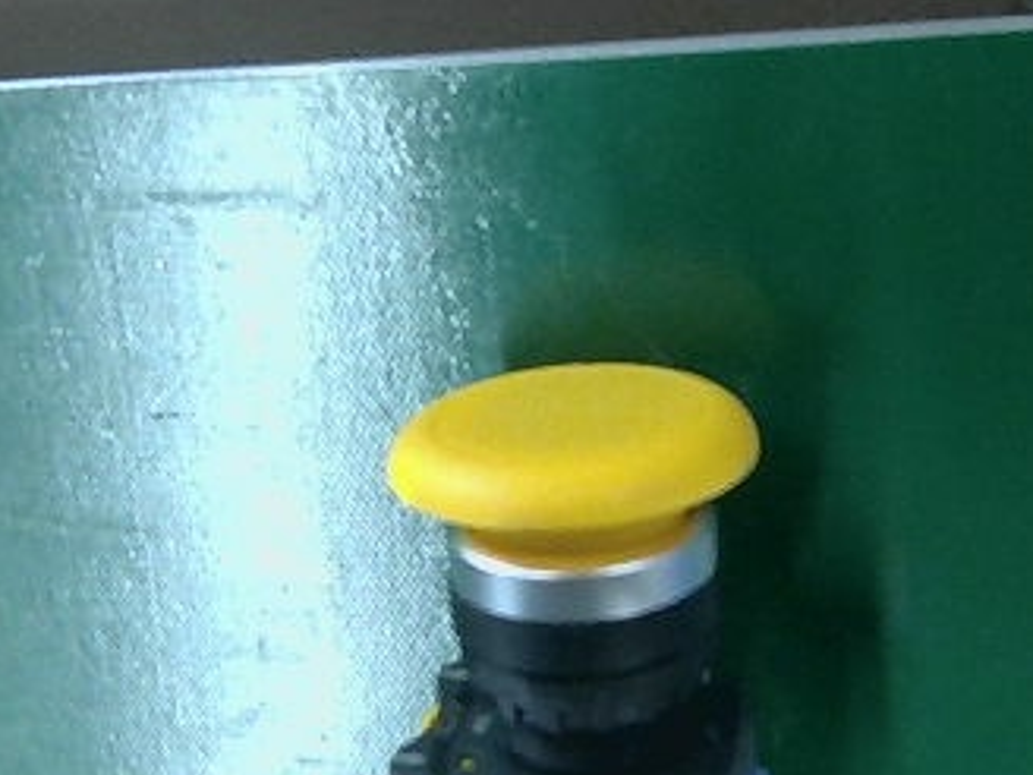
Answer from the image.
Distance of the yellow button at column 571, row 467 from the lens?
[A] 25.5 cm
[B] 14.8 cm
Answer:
[B]
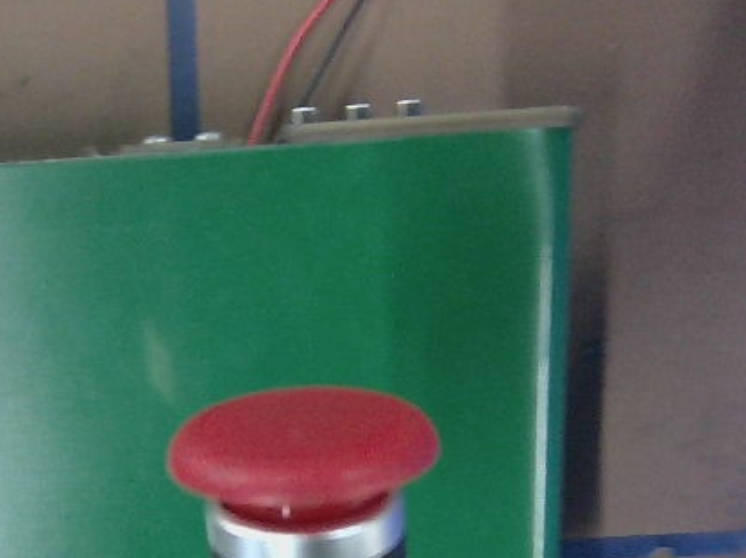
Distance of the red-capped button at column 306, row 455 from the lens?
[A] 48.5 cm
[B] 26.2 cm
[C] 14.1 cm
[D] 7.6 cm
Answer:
[C]
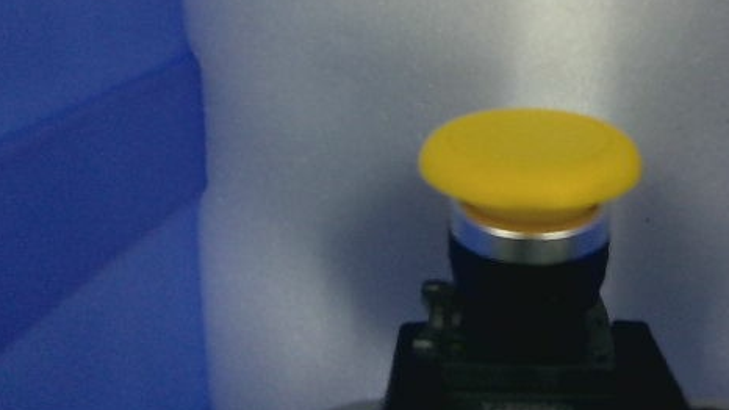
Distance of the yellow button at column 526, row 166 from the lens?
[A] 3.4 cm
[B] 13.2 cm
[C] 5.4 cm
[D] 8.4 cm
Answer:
[B]
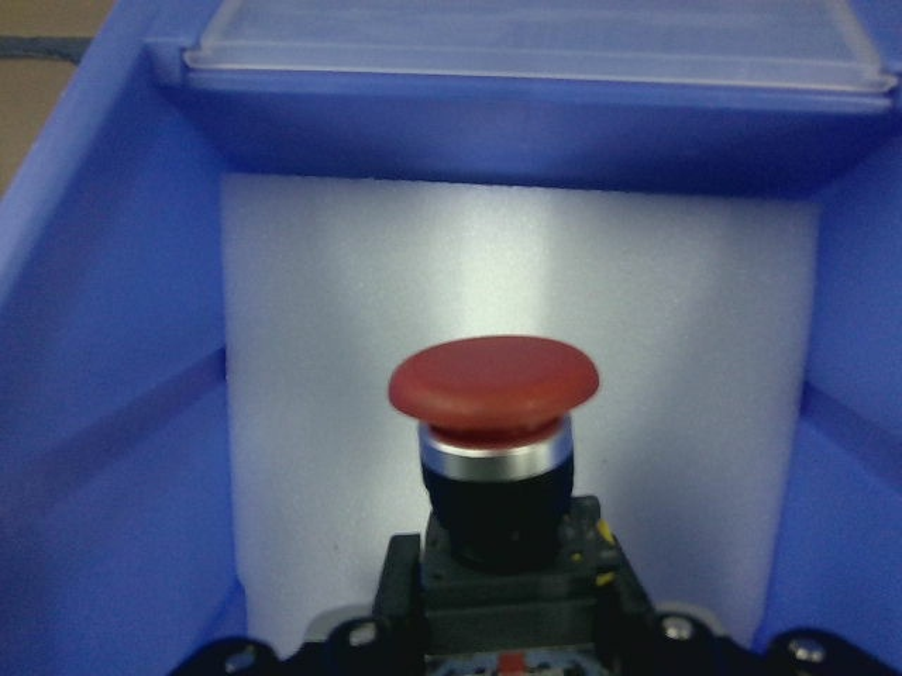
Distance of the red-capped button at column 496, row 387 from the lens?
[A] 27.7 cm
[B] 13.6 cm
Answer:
[B]
